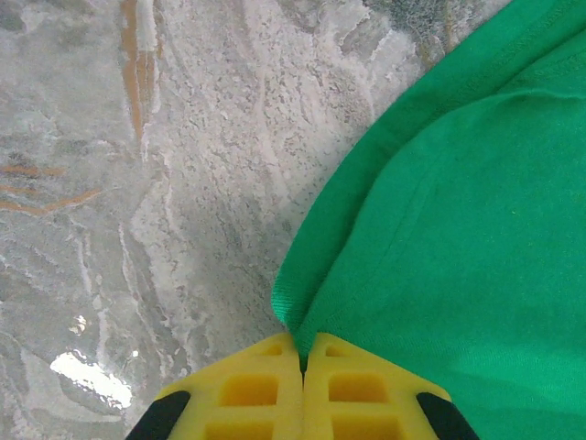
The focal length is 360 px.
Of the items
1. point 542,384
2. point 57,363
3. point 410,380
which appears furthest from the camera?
point 542,384

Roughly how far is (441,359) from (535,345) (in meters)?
0.043

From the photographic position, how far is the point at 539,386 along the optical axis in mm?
145

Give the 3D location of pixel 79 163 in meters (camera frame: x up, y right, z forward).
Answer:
(0.019, -0.072, 0.117)

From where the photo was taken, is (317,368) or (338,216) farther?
(338,216)

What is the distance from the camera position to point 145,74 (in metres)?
0.122

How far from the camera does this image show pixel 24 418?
0.113 m

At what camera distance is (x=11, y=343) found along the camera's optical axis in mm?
112

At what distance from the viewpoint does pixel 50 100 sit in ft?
0.380

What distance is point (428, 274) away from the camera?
0.139m

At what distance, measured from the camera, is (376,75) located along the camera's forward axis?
5.52 inches

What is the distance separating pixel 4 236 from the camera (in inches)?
4.43

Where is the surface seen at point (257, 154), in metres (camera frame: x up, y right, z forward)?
(0.024, -0.014, 0.130)

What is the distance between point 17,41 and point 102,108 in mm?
32

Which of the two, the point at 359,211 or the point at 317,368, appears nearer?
the point at 317,368

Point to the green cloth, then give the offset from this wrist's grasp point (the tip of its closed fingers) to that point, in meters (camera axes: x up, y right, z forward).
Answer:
[458,257], offset (0.020, 0.063, 0.050)

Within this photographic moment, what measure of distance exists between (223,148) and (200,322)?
6.1 centimetres
